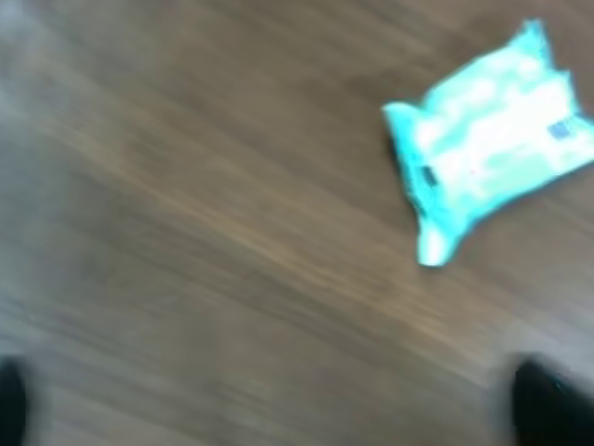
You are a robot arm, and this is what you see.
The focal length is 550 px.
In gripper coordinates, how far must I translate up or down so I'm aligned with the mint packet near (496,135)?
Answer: It's 23 millimeters down in the gripper's frame.
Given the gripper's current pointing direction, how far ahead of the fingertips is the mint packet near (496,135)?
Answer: About 183 millimeters.
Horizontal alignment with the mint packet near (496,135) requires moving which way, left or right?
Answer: It's right for the mint packet near (496,135).
